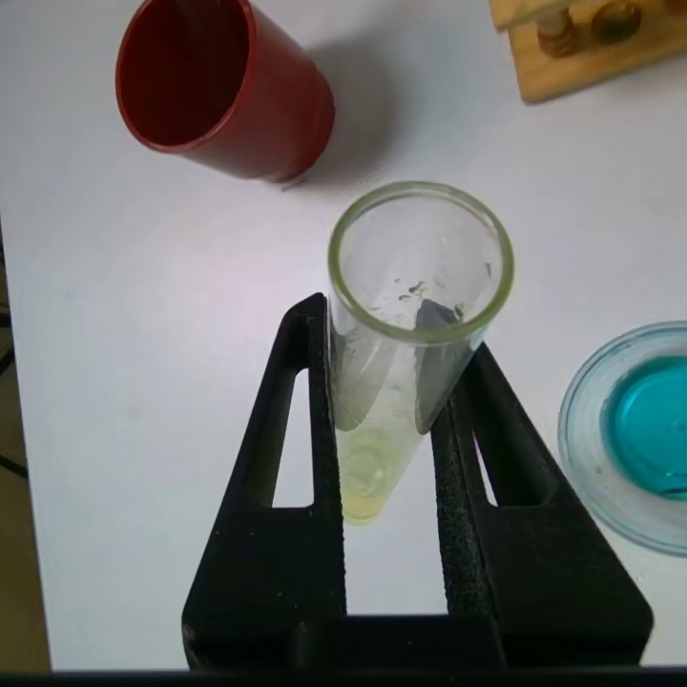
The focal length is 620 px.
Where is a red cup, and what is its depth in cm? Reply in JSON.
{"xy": [214, 72], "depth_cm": 33.8}
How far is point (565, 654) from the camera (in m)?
0.07
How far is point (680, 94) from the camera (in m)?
0.27
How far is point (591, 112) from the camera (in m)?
0.29
